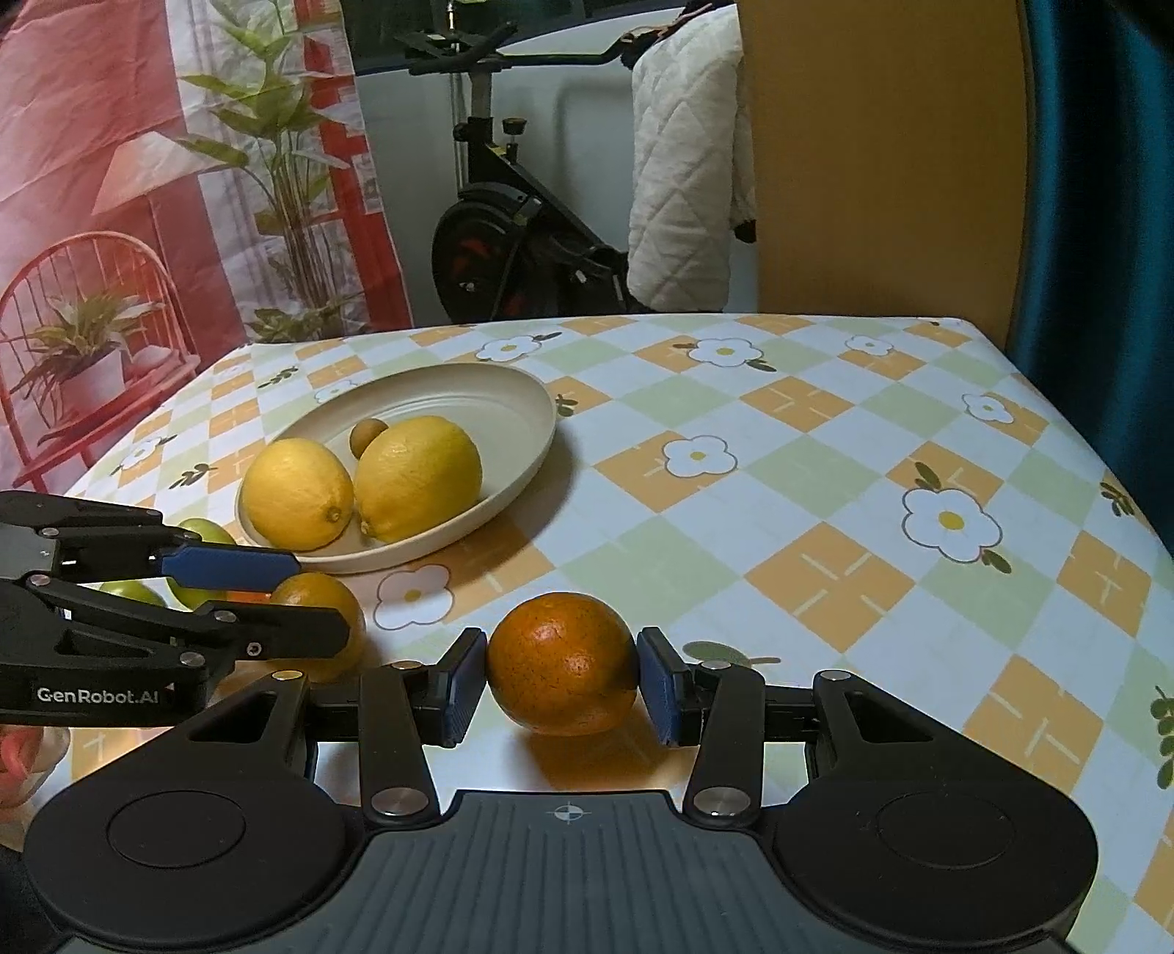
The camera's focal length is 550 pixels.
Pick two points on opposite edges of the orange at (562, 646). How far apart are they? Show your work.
True size ~ 3.6 cm
Edge pixels: (562, 592), (562, 735)
Size in pixels = 735 - 592 = 143 px
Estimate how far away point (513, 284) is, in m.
1.275
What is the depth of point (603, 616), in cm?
13.6
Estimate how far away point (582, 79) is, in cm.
108.5
